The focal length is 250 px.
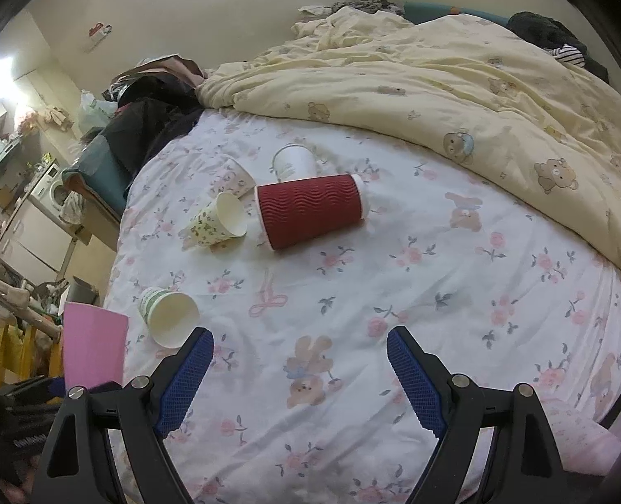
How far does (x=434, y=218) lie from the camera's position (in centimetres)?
28.2

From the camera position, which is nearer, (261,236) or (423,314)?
(423,314)

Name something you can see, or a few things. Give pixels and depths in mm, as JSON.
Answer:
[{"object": "pale patterned cup", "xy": [237, 178], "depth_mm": 385}, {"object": "green-striped paper cup", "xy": [169, 316], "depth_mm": 262}, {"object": "white cup", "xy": [295, 163], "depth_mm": 349}]

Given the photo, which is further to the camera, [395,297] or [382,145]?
[382,145]

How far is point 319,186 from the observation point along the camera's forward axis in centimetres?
28.8

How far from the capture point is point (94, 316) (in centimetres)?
13.5

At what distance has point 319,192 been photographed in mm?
284

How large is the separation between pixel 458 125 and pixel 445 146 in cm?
4.1

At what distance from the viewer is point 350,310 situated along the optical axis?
10.17 inches

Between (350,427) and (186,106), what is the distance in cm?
124.4

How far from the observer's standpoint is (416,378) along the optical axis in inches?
3.16

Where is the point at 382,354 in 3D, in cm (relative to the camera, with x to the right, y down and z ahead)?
(7.0, 9.8, 22.3)

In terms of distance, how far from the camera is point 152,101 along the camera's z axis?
2.495 ft

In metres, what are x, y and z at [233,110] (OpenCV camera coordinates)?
(-0.249, -0.471, 0.712)

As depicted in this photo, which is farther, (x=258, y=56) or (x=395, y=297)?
(x=258, y=56)

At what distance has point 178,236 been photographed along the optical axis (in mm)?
409

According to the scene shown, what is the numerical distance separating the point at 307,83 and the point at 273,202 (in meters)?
0.369

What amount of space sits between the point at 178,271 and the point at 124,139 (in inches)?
22.31
